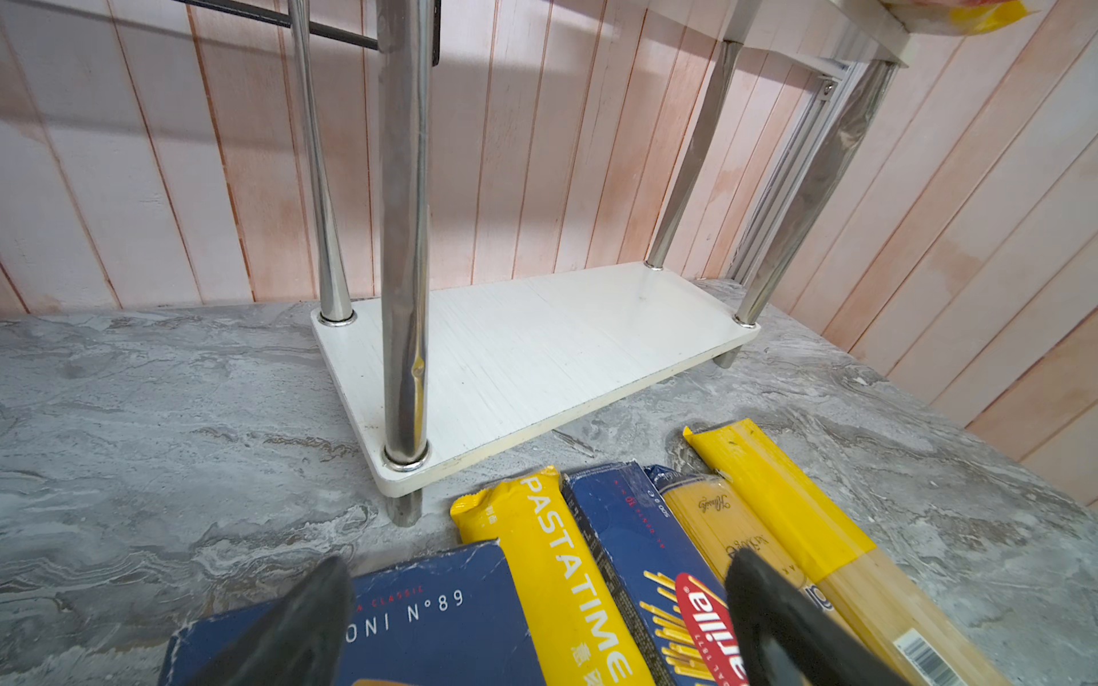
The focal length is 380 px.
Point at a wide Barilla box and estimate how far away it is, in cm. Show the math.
Position in the image: (665, 587)
Opposite edges: (614, 600), (701, 556)
Size in the image = sqrt((701 - 614)^2 + (600 - 556)^2) = 97 px
Actual size ≈ 6.7 cm
Distance = focal length * actual size / size in the image = 380 * 6.7 / 97 = 26.2 cm
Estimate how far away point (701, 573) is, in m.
0.254
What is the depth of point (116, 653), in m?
0.197
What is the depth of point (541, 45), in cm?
46.7
